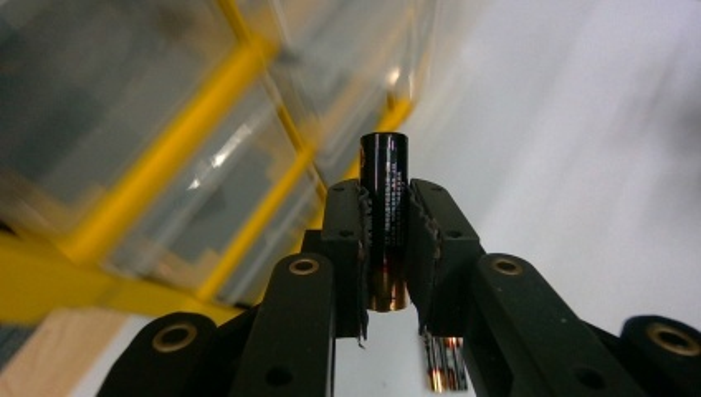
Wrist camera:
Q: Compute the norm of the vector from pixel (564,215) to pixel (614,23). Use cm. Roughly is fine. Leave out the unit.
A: 25
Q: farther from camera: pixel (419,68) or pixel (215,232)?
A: pixel (419,68)
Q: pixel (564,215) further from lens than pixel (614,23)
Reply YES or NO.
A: NO
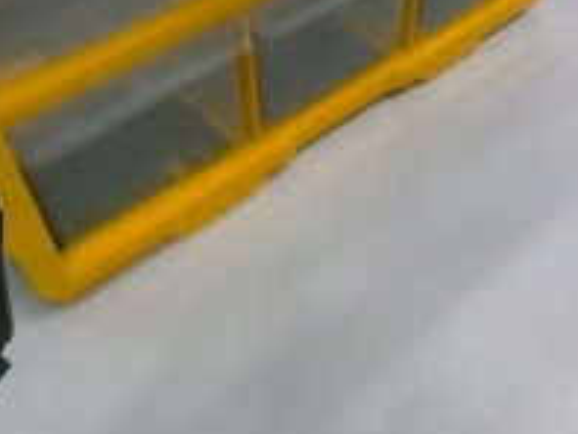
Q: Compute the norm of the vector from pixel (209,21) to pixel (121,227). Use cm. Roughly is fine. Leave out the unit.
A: 11
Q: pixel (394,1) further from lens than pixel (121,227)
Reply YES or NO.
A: YES
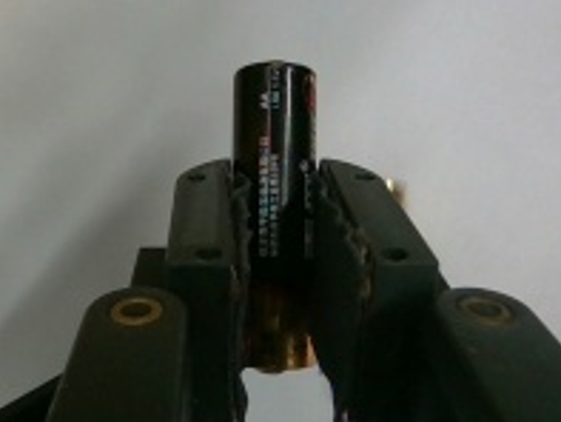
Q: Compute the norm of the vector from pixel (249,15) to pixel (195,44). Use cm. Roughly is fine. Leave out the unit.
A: 2
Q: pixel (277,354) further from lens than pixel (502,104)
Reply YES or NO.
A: NO
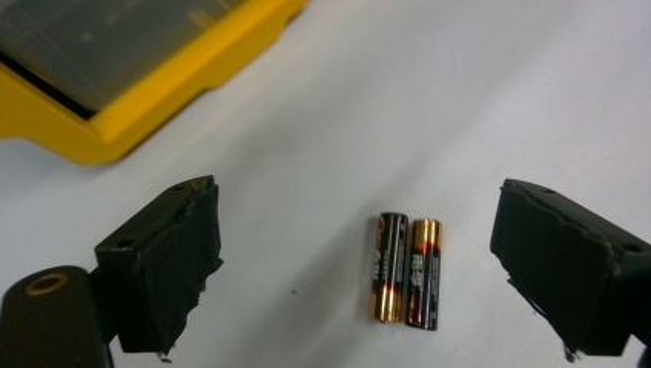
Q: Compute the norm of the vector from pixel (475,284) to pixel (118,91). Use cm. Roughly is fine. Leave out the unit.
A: 20
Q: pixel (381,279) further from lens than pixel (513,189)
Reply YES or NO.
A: YES
